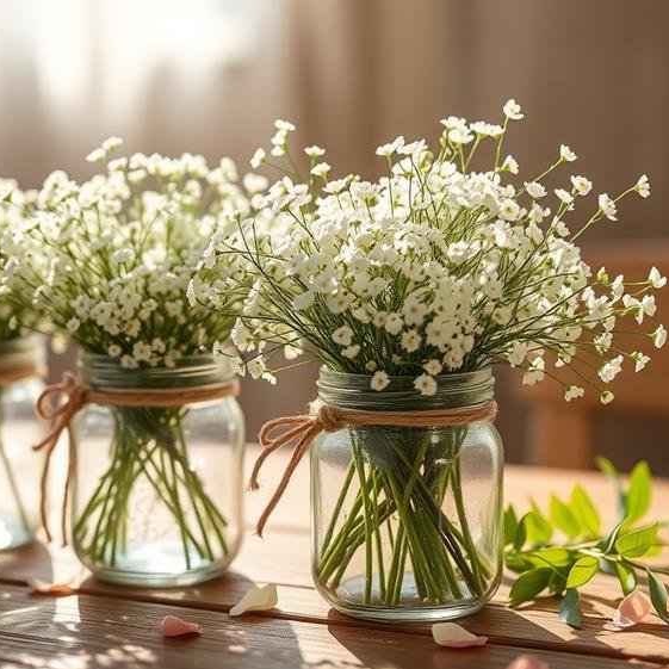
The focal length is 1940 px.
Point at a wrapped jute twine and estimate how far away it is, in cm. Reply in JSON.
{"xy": [338, 422], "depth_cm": 104.0}
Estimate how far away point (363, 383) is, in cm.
102.9
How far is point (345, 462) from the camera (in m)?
1.053
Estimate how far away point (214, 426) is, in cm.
114.2
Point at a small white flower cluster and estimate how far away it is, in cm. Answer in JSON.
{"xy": [428, 266], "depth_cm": 97.3}
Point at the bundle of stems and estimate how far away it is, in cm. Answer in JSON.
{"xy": [403, 520], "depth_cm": 103.4}
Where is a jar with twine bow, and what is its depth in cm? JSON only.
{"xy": [400, 493], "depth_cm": 103.5}
